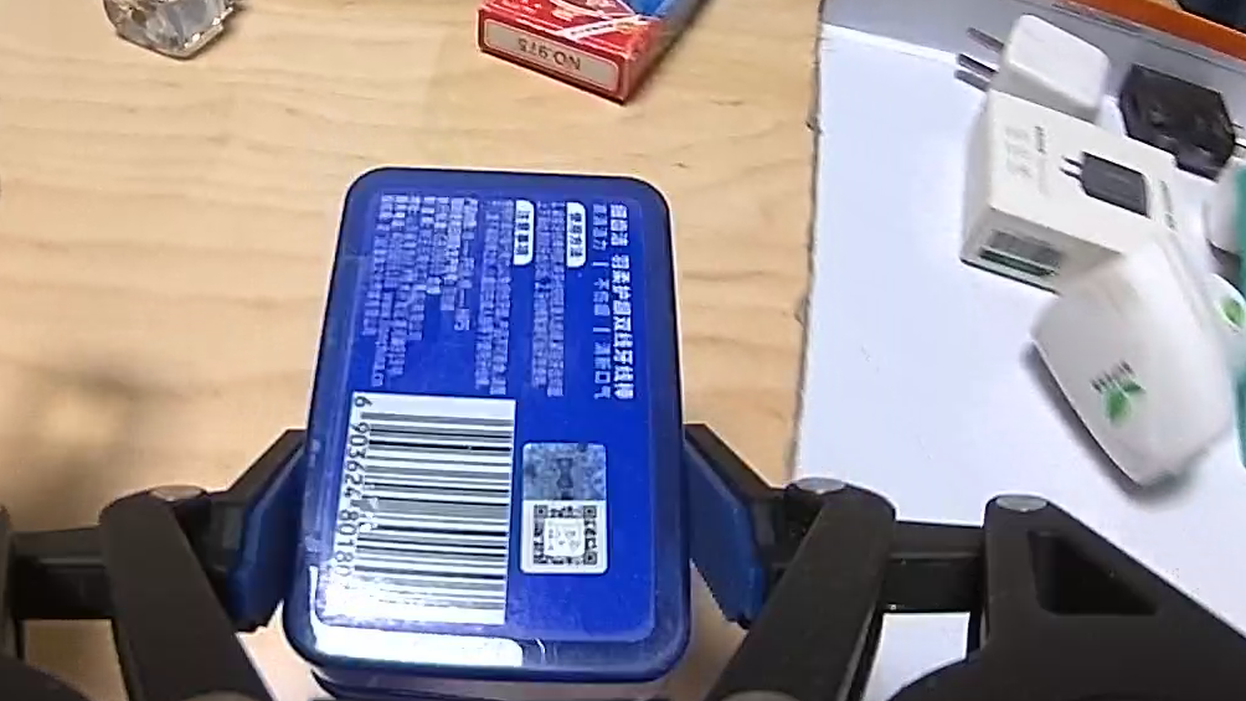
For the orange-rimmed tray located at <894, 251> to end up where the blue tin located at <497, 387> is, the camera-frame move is 0.118 m left, 0.015 m down and 0.134 m back.
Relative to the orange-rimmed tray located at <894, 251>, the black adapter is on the right in the image.
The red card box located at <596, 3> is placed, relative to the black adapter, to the left in this shot.
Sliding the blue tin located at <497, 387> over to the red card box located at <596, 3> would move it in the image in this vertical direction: up.
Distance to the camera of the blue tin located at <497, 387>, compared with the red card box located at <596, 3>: closer.
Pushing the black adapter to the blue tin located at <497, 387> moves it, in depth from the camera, closer
